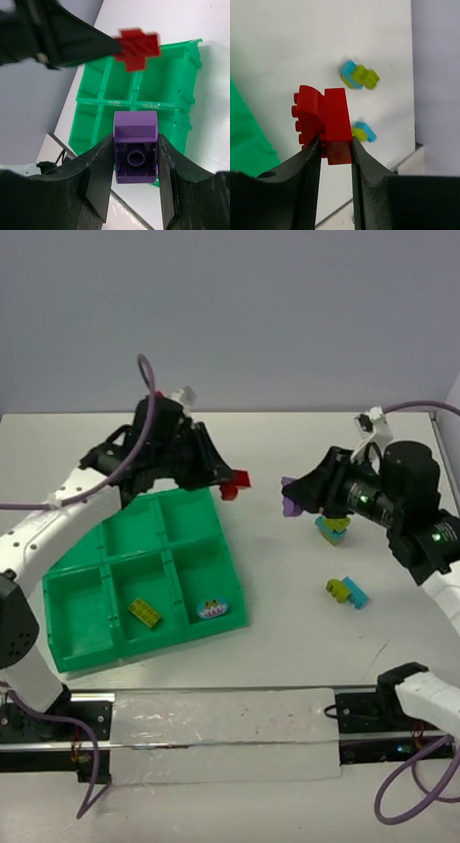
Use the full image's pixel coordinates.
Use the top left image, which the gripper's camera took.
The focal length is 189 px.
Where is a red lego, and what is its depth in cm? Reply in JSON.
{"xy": [137, 45], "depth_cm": 26.3}
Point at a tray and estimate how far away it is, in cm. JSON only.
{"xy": [121, 81], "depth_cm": 55.7}
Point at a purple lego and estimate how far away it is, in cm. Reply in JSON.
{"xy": [135, 146], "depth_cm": 14.3}
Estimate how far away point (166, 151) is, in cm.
10.2
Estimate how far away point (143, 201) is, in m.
0.47
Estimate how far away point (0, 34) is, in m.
0.22
